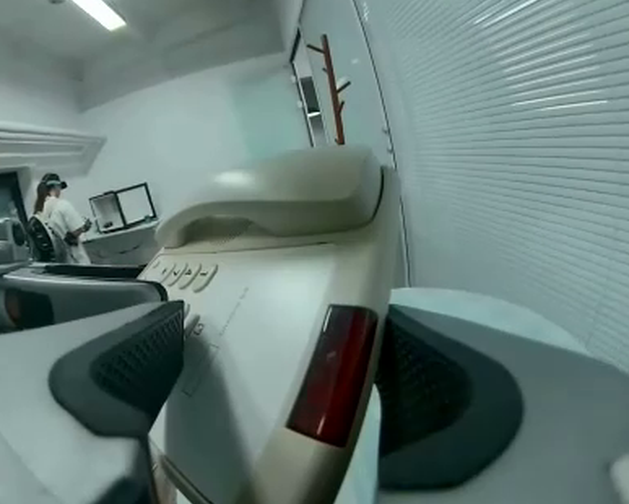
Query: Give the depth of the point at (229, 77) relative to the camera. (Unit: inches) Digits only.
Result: 92.0
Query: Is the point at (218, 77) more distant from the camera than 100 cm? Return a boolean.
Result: true
